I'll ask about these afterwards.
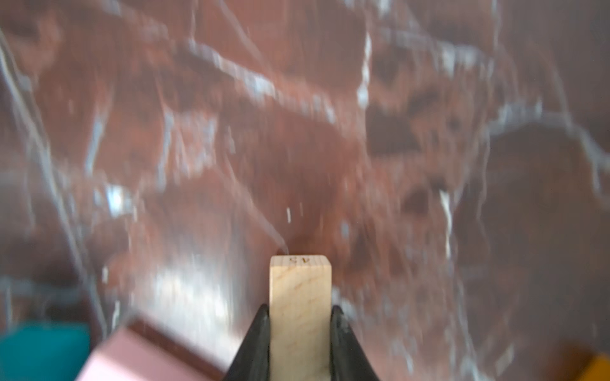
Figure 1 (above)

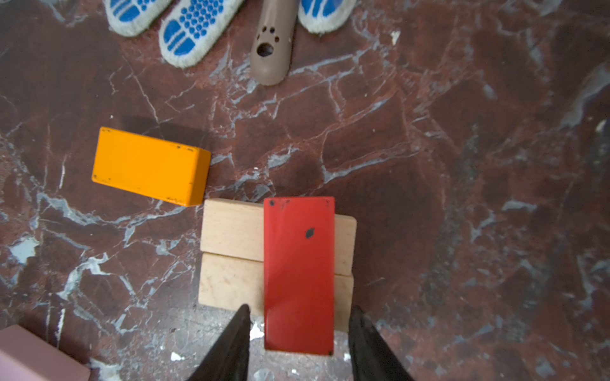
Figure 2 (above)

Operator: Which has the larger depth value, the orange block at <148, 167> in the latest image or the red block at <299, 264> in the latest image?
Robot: the orange block
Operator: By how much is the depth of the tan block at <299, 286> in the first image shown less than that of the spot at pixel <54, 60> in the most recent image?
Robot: 0.051 meters
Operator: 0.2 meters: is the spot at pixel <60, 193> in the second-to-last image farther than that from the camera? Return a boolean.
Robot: false
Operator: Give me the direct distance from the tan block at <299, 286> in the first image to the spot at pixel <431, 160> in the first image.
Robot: 0.082 meters
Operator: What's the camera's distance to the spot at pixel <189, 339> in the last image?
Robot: 0.125 meters
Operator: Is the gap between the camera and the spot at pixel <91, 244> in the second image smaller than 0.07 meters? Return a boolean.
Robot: false
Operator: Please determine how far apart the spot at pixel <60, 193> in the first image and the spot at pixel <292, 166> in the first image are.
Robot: 0.104 meters
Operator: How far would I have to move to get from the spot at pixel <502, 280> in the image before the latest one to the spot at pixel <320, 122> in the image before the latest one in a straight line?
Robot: 0.116 meters
